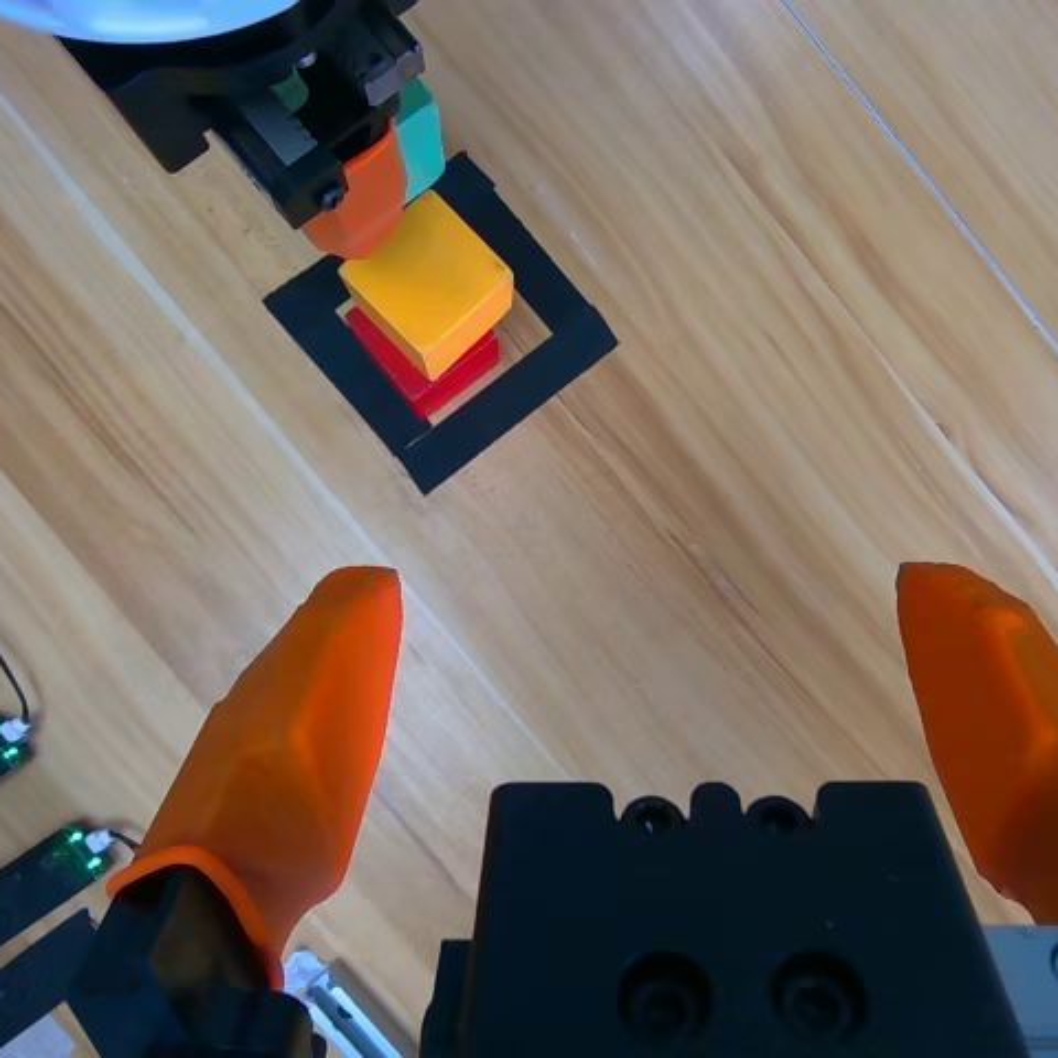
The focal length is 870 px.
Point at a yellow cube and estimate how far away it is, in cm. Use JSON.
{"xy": [433, 287], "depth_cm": 27.2}
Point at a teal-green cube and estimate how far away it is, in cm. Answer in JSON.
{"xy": [419, 120], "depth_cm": 22.6}
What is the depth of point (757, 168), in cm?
37.0
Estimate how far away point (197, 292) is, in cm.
34.1
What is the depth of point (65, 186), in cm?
33.7
